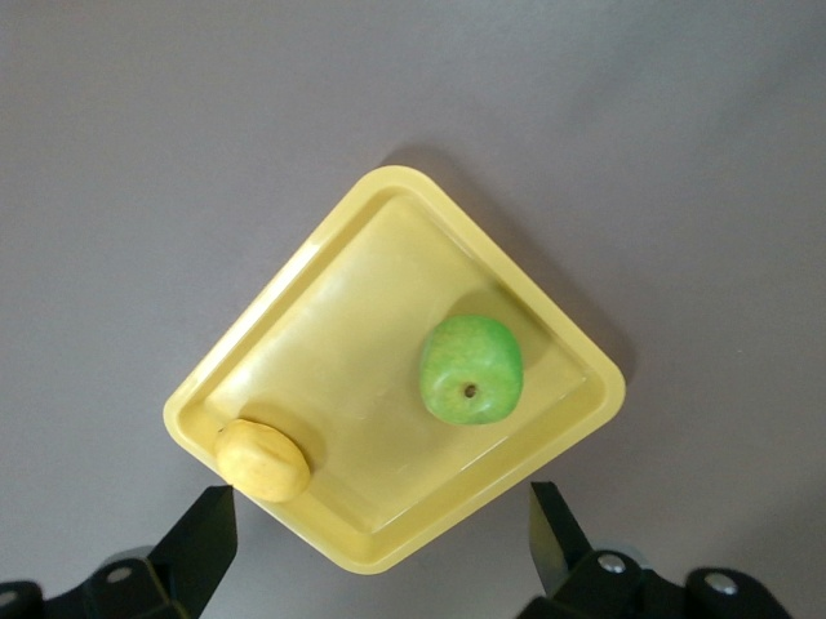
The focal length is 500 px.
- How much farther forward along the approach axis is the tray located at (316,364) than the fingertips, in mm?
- About 272 mm
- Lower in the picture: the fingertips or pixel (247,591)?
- Pixel (247,591)
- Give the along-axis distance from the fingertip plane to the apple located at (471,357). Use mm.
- About 179 mm
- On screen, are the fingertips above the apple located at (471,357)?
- No
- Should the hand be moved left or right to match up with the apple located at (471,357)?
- Right
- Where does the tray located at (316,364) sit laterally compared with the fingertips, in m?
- Left by 0.073 m
